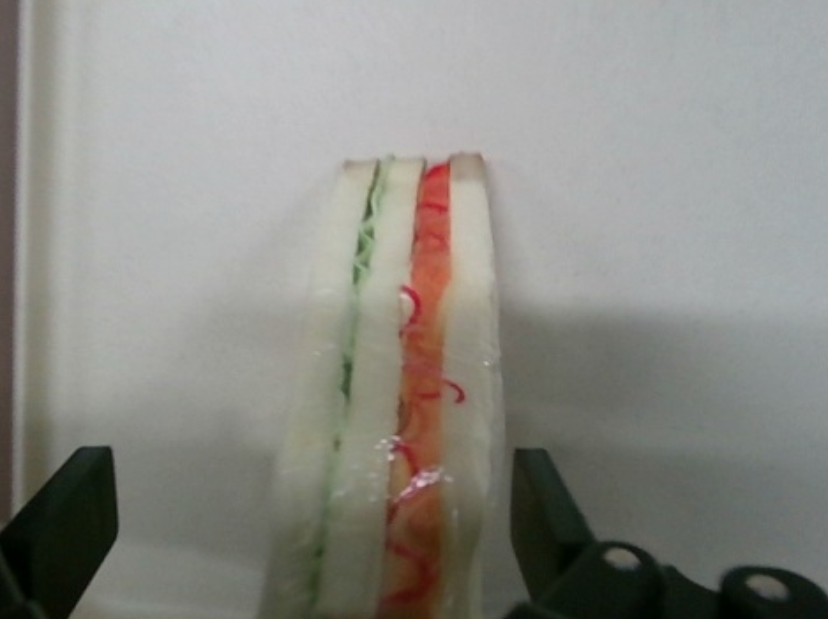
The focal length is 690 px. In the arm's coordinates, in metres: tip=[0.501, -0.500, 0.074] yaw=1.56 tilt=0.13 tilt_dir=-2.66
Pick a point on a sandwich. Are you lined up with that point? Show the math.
Sandwich: at (401, 408)
Where the gripper would land: (319, 459)
Error right in the picture ≈ 0.020 m
Error up in the picture ≈ 0.013 m
Picture right, in the arm's axes = (cos(yaw), sin(yaw)) = (cos(1.56), sin(1.56)) = (0.011, 1.000)
Picture up, in the arm's axes = (-sin(yaw), cos(yaw)) = (-1.000, 0.011)
Move = error right * picture right + error up * picture up = 0.020 * (0.011, 1.000) + 0.013 * (-1.000, 0.011) = (-0.013, 0.020) m
Target = tip + move = (0.501, -0.500) + (-0.013, 0.020) = (0.488, -0.480) m
Distance to move = sqrt((-0.013)^2 + 0.020^2) = 0.024 m
Lined up (within 0.02 m)? 0.024 >= 0.02, so no
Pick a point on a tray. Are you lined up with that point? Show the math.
Tray: at (684, 73)
Where the gripper would land: (319, 459)
Error right in the picture ≈ 0.112 m
Error up in the picture ≈ 0.101 m
Picture right, in the arm's axes = (cos(yaw), sin(yaw)) = (cos(1.56), sin(1.56)) = (0.011, 1.000)
Picture up, in the arm's axes = (-sin(yaw), cos(yaw)) = (-1.000, 0.011)
Move = error right * picture right + error up * picture up = 0.112 * (0.011, 1.000) + 0.101 * (-1.000, 0.011) = (-0.100, 0.113) m
Target = tip + move = (0.501, -0.500) + (-0.100, 0.113) = (0.401, -0.387) m
Distance to move = sqrt((-0.100)^2 + 0.113^2) = 0.151 m
Lined up (within 0.02 m)? 0.151 >= 0.02, so no
